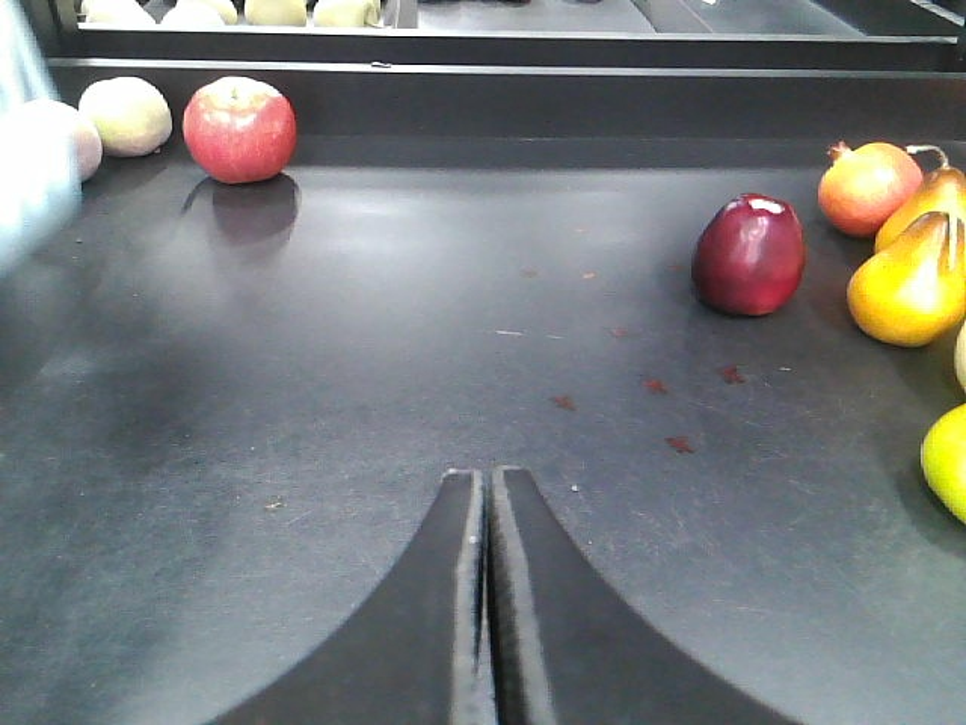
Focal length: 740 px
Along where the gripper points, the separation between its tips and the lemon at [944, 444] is 10.0 inches.
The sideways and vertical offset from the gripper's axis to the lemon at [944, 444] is 10.0 inches right and 5.1 inches down.
